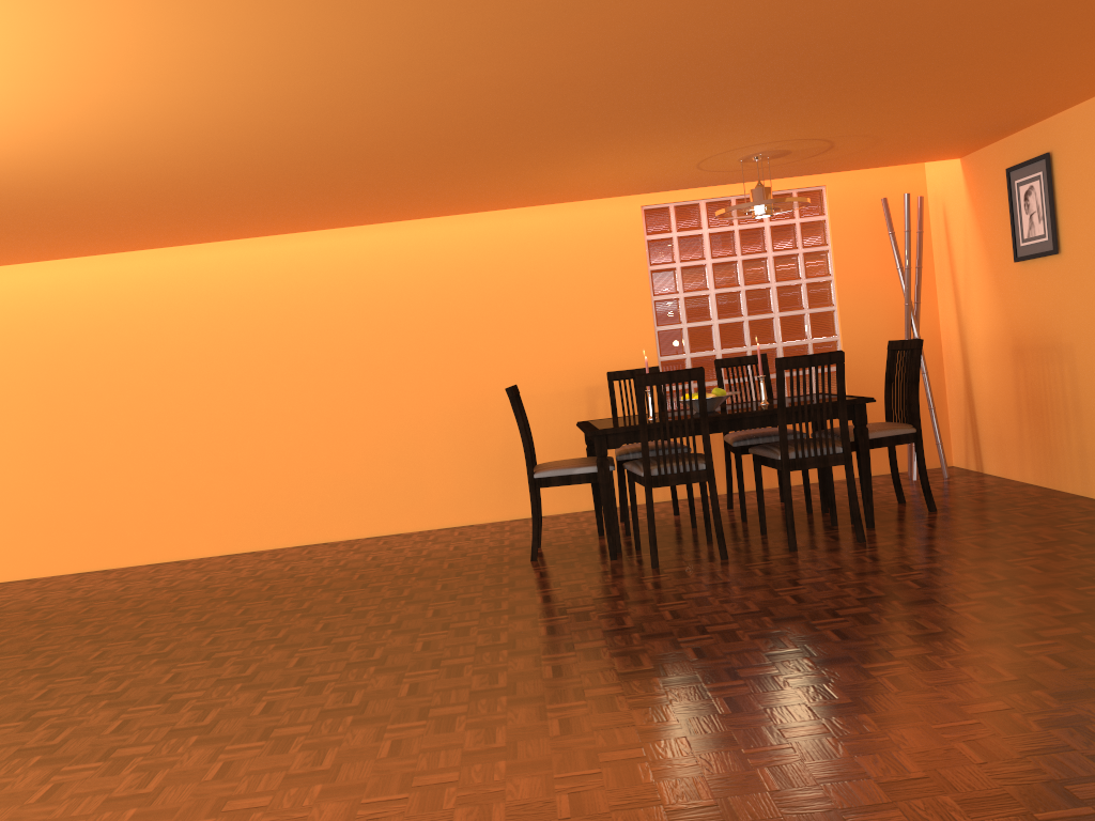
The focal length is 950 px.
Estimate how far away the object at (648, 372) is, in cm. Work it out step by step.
Edge pixels: (644, 349), (648, 413)
True span: about 29.1 cm
Apparent span = sqrt((648 - 644)^2 + (413 - 349)^2) = 64 px
Distance = focal length * true span / apparent span = 950 * 29.1 / 64 = 432.0 cm
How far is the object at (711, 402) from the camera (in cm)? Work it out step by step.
Edge pixels: (685, 403), (730, 394)
True span: about 21.3 cm
Apparent span = sqrt((730 - 685)^2 + (403 - 394)^2) = 46 px
Distance = focal length * true span / apparent span = 950 * 21.3 / 46 = 439.9 cm
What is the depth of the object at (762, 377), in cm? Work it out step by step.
Edge pixels: (758, 338), (765, 408)
True span: about 33.1 cm
Apparent span = sqrt((765 - 758)^2 + (408 - 338)^2) = 70 px
Distance = focal length * true span / apparent span = 950 * 33.1 / 70 = 449.2 cm
